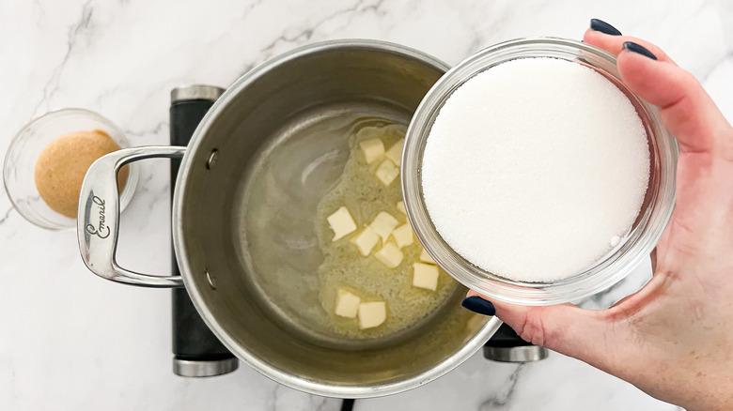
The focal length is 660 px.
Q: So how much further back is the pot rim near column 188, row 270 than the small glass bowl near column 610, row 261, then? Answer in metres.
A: 0.06 m
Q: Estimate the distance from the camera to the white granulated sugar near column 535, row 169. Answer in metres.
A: 0.30 m
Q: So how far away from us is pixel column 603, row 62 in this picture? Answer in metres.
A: 0.32 m
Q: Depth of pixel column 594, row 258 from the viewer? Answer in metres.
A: 0.31 m
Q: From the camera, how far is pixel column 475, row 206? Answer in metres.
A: 0.31 m
